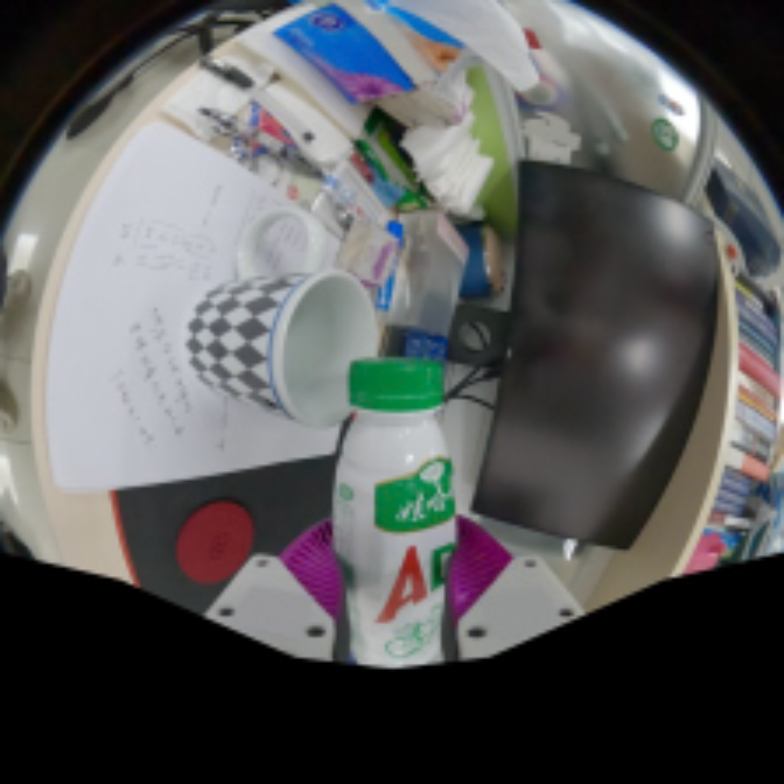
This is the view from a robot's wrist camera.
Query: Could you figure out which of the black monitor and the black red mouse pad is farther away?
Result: The black monitor
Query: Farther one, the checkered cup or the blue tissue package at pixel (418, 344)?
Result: The blue tissue package
